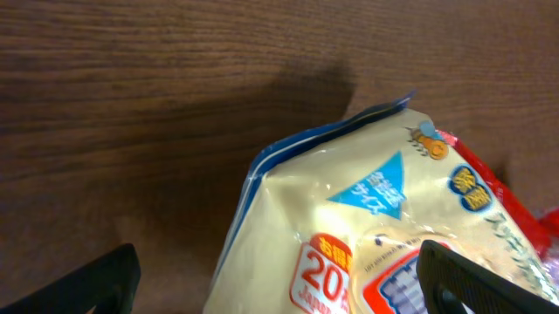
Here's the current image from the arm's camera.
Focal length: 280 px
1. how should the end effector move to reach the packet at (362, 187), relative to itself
right 30 millimeters, up 17 millimeters and forward 16 millimeters
